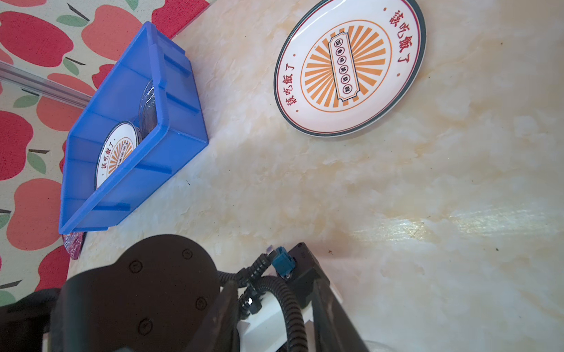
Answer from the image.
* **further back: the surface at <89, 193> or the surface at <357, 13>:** surface at <89, 193>
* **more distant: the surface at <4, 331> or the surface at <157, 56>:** surface at <157, 56>
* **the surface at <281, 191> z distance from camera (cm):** 31
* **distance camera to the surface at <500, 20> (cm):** 21
